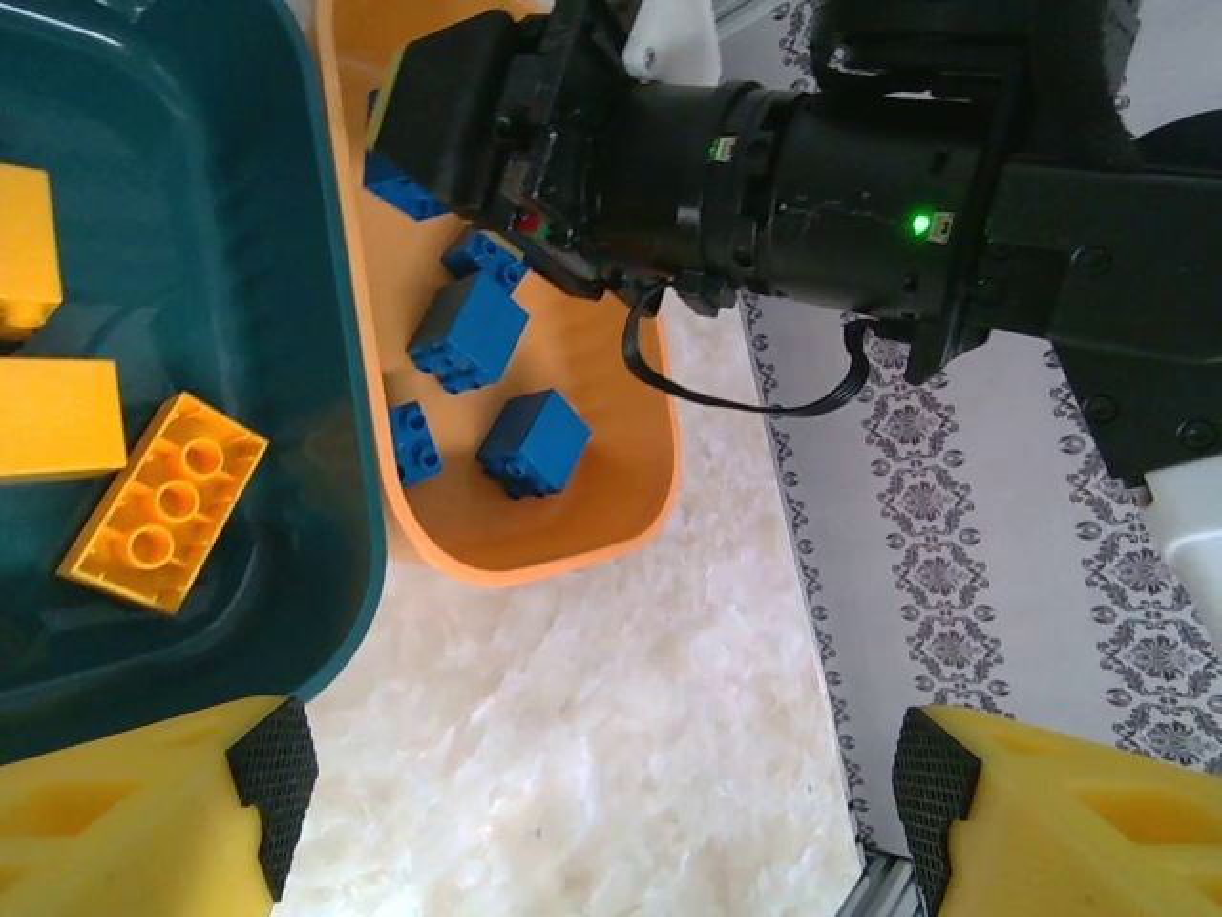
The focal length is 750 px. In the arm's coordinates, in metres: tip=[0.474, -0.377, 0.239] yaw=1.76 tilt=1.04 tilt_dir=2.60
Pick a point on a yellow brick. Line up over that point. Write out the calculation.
Yellow brick: pixel (62, 411)
Spot straight below the gripper: (96, 680)
Offset right in the picture ~ -0.026 m
Offset up in the picture ~ 0.074 m
Picture right, in the arm's axes = (cos(yaw), sin(yaw)) = (cos(1.76), sin(1.76)) = (-0.188, 0.982)
Picture up, in the arm's axes = (-sin(yaw), cos(yaw)) = (-0.982, -0.188)
Move = offset right * picture right + offset up * picture up = -0.026 * (-0.188, 0.982) + 0.074 * (-0.982, -0.188) = (-0.068, -0.039) m
Target = tip + move = (0.474, -0.377) + (-0.068, -0.039) = (0.406, -0.416) m
Length of the move = sqrt((-0.068)**2 + (-0.039)**2) = 0.078 m
Already lined up (within 0.02 m)? 0.078 >= 0.02, so no
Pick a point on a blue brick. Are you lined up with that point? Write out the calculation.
Blue brick: pixel (531, 449)
Spot straight below the gripper: (96, 680)
Offset right in the picture ~ 0.148 m
Offset up in the picture ~ 0.098 m
Picture right, in the arm's axes = (cos(yaw), sin(yaw)) = (cos(1.76), sin(1.76)) = (-0.188, 0.982)
Picture up, in the arm's axes = (-sin(yaw), cos(yaw)) = (-0.982, -0.188)
Move = offset right * picture right + offset up * picture up = 0.148 * (-0.188, 0.982) + 0.098 * (-0.982, -0.188) = (-0.124, 0.127) m
Target = tip + move = (0.474, -0.377) + (-0.124, 0.127) = (0.350, -0.250) m
Length of the move = sqrt((-0.124)**2 + 0.127**2) = 0.177 m
Lined up (within 0.02 m)? 0.177 >= 0.02, so no
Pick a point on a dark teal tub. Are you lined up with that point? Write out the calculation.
Dark teal tub: pixel (167, 113)
Spot straight below the gripper: (96, 680)
Offset right in the picture ~ -0.008 m, ignoring height (the point only appears right of the landing spot because of the viewpoint)
Offset up in the picture ~ 0.195 m
Picture right, in the arm's axes = (cos(yaw), sin(yaw)) = (cos(1.76), sin(1.76)) = (-0.188, 0.982)
Picture up, in the arm's axes = (-sin(yaw), cos(yaw)) = (-0.982, -0.188)
Move = offset right * picture right + offset up * picture up = -0.008 * (-0.188, 0.982) + 0.195 * (-0.982, -0.188) = (-0.190, -0.045) m
Target = tip + move = (0.474, -0.377) + (-0.190, -0.045) = (0.284, -0.422) m
Length of the move = sqrt((-0.190)**2 + (-0.045)**2) = 0.195 m
Lined up (within 0.02 m)? 0.195 >= 0.02, so no
